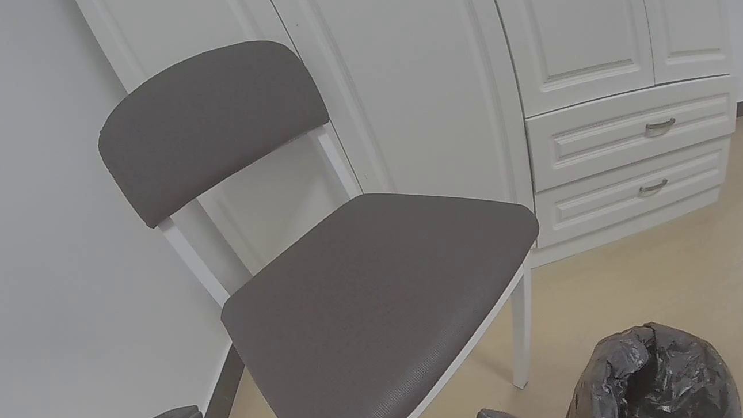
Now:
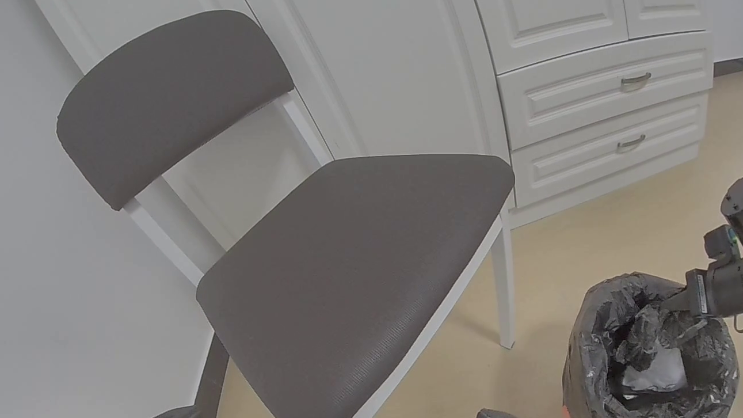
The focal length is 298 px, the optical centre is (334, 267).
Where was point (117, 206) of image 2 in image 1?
[152, 224]
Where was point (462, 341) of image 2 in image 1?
[477, 378]
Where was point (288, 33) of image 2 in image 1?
[327, 68]
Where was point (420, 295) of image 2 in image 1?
[444, 339]
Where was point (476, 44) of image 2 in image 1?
[506, 87]
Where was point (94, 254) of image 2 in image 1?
[120, 263]
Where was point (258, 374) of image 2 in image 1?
[283, 402]
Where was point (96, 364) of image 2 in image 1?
[114, 371]
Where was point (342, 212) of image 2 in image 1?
[371, 249]
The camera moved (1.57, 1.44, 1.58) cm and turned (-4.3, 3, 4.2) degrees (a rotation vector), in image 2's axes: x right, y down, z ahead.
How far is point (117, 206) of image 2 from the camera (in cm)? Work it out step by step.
Match in image 1: (152, 224)
Lens distortion: too large to triangulate
Depth ~ 38.2 cm
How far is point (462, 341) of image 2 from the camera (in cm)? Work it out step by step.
Match in image 1: (477, 378)
Lens distortion: too large to triangulate
Depth ~ 65.1 cm
